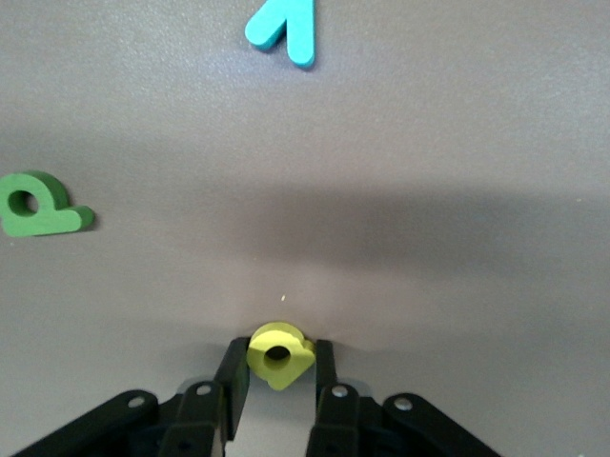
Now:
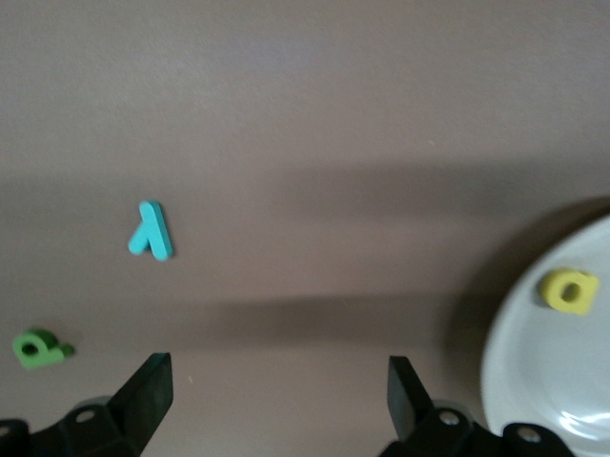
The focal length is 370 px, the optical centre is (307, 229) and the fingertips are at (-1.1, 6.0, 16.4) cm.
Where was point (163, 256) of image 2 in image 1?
[304, 58]
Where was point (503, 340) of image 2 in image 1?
out of view
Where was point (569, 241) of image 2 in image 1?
out of view
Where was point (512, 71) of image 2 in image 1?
out of view
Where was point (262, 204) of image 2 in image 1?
out of view
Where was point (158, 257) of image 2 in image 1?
[295, 57]
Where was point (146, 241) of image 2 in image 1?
[281, 23]
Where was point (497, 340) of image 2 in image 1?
out of view
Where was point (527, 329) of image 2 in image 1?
out of view
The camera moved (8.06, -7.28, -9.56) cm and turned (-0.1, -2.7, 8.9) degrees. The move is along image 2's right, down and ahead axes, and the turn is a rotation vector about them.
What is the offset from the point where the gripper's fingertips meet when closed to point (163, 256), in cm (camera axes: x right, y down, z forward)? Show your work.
Same point in image 1: (304, 58)
Lens distortion: small
Corrected for the turn = (304, 58) rotated by (0.1, 2.7, -8.9) degrees = (295, 59)
Shift in y = 59 − 256 = -197 px
Pixels from centre = 59 − 229 = -170 px
Depth = (focal length × move down − pixels from centre × move ahead) ÷ shift = (370 × (-7.28) − (-170) × (-9.56)) ÷ (-197) = (-2693.6 − 1625.2) ÷ (-197) = -4318.8 ÷ (-197) = 21.9 cm
Right of the camera = (x − centre x) × depth ÷ focal length = (163 − 307) × 21.9 ÷ 370 = -8.5 cm
Down from the camera = (y − centre y) × depth ÷ focal length = (256 − 229) × 21.9 ÷ 370 = 1.6 cm
Offset = (right, down, depth) − fingertips = (-8.5, 1.6, 21.9) − (-1.1, 6.0, 16.4) = (-7.4, -4.4, 5.5) cm
Between the fingers? no
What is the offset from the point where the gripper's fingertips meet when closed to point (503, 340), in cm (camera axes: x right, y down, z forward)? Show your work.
Same point in image 1: out of view, so can't triangulate
Depth by eye ≈ 21.2 cm
Right of the camera ≈ 11.4 cm
Down from the camera ≈ 6.4 cm
Offset = (right, down, depth) − fingertips = (11.4, 6.4, 21.2) − (-1.1, 6.0, 16.4) = (12.5, 0.4, 4.8) cm
Between the fingers? no
